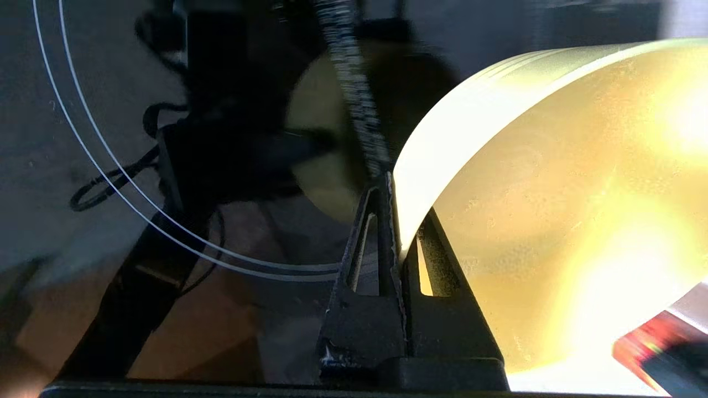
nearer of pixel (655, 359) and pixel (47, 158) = pixel (47, 158)
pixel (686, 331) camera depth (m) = 0.271
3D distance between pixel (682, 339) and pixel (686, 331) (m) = 0.008
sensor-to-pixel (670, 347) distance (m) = 0.270
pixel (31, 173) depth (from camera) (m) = 0.179
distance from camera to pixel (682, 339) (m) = 0.269
